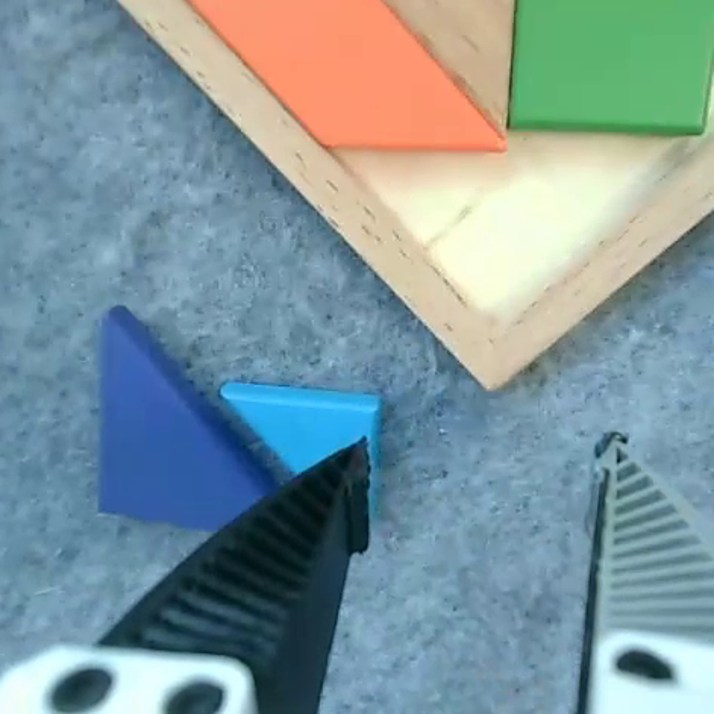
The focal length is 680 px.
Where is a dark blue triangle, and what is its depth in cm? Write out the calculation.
Location: (155, 443)
Endpoints: (98, 479), (199, 394)
Apparent size = √((199 - 98)² + (479 - 394)²) = 132 px
True size ≈ 3.1 cm
Depth = focal length · true size / apparent size = 680 · 3.1 / 132 = 16.0 cm
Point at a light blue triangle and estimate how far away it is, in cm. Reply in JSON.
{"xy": [306, 419], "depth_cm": 14.5}
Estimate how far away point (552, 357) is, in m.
0.147
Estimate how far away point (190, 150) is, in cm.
14.0
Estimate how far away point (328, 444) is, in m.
0.146
